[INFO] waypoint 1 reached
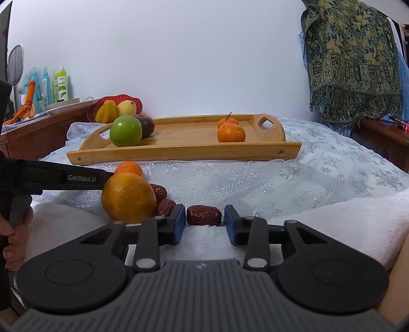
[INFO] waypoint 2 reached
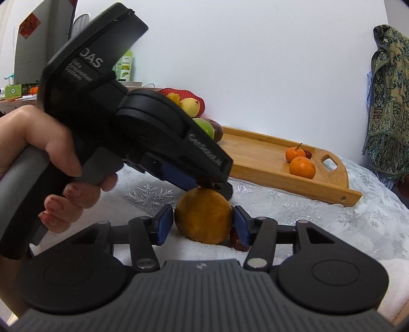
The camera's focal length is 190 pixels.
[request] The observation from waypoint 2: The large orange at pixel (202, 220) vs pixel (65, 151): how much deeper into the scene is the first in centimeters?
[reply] 3.5
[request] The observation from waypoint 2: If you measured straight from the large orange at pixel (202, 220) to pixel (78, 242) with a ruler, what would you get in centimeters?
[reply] 8.1
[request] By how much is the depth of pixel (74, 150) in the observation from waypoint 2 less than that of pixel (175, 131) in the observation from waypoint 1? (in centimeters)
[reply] 31.8
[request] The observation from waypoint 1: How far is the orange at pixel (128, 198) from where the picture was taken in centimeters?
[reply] 13.0
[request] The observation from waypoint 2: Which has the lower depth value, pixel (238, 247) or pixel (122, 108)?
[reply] pixel (122, 108)
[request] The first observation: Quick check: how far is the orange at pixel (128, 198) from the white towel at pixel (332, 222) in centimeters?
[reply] 16.0
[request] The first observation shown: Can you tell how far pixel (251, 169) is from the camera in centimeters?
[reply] 23.6
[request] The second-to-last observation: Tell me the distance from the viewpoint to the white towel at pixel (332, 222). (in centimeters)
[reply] 12.0
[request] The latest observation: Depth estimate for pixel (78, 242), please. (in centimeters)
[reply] 6.6
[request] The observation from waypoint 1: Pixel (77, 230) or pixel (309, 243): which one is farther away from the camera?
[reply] pixel (77, 230)
